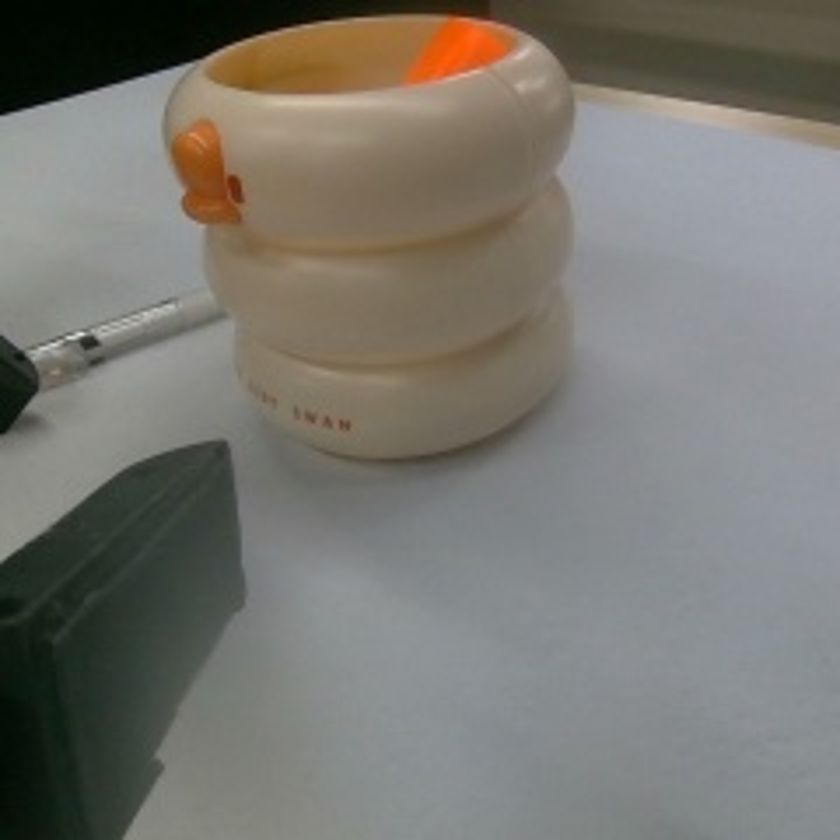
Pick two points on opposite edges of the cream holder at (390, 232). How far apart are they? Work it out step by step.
Physical span ≈ 9.2 cm
Edges: (204, 238), (568, 238)
Apparent span = 568 - 204 = 364 px
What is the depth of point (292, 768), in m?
0.147
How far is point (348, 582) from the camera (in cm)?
18.2
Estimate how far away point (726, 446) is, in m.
0.215
